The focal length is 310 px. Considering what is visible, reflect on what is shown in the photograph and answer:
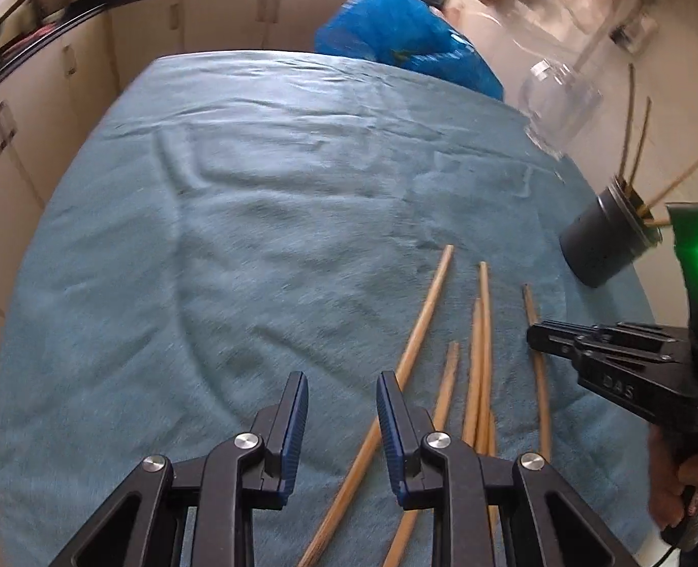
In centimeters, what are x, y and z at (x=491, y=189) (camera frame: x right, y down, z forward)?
(14.6, -9.8, 28.7)

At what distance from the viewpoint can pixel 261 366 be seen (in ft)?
0.503

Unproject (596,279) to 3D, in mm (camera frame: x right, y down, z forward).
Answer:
(258, -9, 250)

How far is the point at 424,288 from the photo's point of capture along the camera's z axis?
20.3 cm

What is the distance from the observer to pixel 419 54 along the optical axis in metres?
0.612

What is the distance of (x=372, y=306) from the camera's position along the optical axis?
0.187 m

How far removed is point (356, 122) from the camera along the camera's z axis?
28.8 cm

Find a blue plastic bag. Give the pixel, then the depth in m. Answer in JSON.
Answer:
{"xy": [413, 47], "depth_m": 0.592}

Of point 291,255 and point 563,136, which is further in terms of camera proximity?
point 563,136

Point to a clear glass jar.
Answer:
(557, 108)

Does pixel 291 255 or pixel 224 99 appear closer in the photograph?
pixel 291 255

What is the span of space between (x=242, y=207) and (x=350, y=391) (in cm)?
13.9

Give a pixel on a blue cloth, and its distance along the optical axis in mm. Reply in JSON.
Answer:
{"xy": [245, 205], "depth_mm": 203}

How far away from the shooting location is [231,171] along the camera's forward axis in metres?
0.216

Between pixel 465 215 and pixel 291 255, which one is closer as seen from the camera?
pixel 291 255

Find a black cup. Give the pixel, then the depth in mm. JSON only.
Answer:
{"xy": [601, 245], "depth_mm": 227}

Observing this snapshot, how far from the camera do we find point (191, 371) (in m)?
0.142

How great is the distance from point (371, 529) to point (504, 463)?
0.097 m

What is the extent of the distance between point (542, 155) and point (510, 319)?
1.113 ft

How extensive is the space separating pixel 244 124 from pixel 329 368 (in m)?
0.228

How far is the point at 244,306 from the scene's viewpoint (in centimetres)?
16.7
